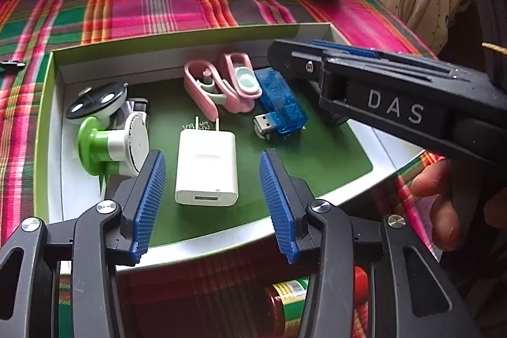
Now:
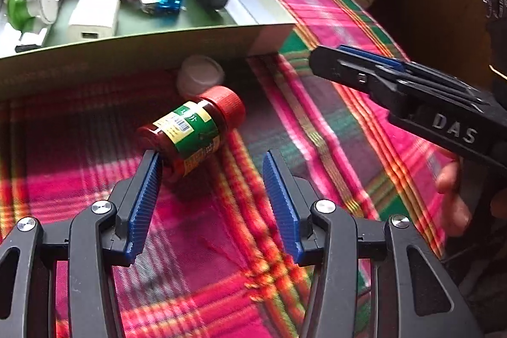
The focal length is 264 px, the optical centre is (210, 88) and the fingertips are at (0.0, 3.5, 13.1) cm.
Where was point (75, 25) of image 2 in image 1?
[186, 191]
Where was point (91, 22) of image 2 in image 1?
[207, 188]
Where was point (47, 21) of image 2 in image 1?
[136, 171]
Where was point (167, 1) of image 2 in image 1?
[289, 125]
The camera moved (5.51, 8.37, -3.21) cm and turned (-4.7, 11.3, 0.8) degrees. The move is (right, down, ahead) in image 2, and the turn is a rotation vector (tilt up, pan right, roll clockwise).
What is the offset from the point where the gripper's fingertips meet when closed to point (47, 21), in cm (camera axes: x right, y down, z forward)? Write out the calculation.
Match in image 1: (136, 171)
Lens distortion: too large to triangulate
Estimated depth ≈ 15.9 cm
Right of the camera ≈ -11.8 cm
Down from the camera ≈ -4.8 cm
From the fingertips = (right, down, depth) − fingertips = (-11.8, -4.8, 15.9) − (0.0, 3.5, 13.1) = (-11.8, -8.3, 2.8) cm
Between the fingers? no
